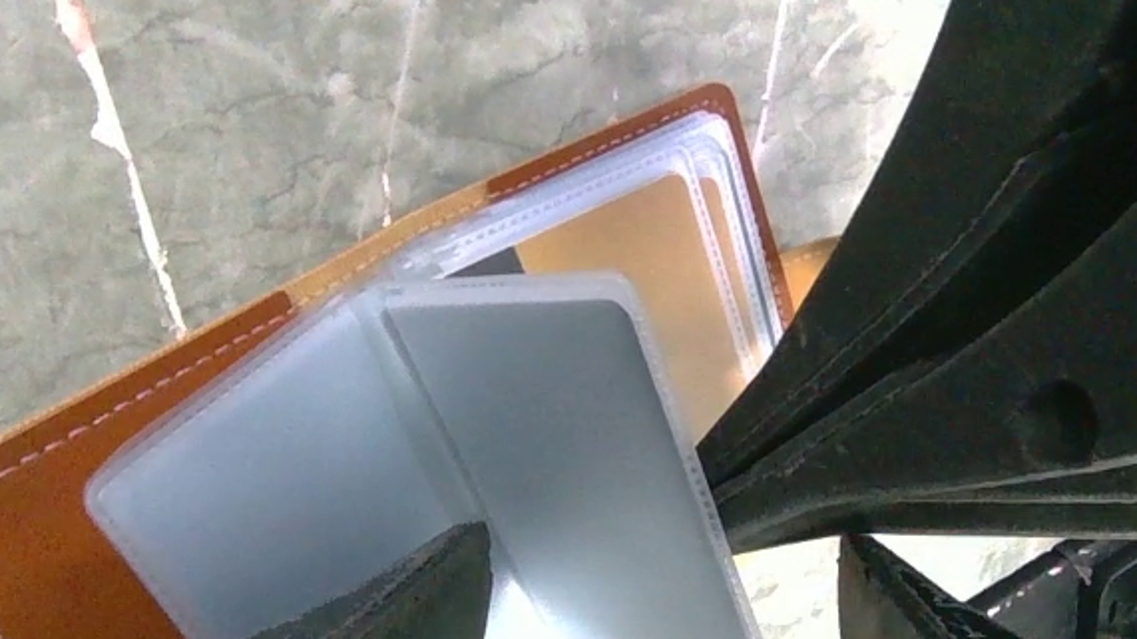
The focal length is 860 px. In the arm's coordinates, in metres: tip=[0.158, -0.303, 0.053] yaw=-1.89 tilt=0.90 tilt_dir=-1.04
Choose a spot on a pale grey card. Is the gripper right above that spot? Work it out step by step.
Pale grey card: pixel (572, 458)
Where the gripper would land: (543, 486)
Offset right in the picture ≈ -0.016 m (as if seen from straight overhead; perspective puts the point's pixel right of the landing spot)
Offset up in the picture ≈ 0.018 m
Picture right, in the arm's axes = (cos(yaw), sin(yaw)) = (cos(-1.89), sin(-1.89)) = (-0.314, -0.949)
Picture up, in the arm's axes = (-sin(yaw), cos(yaw)) = (0.949, -0.314)
Move = offset right × picture right + offset up × picture up = -0.016 × (-0.314, -0.949) + 0.018 × (0.949, -0.314) = (0.022, 0.010) m
New position = tip + move = (0.158, -0.303) + (0.022, 0.010) = (0.180, -0.293) m
Distance to move = √(0.022² + 0.010²) = 0.024 m
Lined up (within 0.02 m)? 0.024 ≥ 0.02, so no
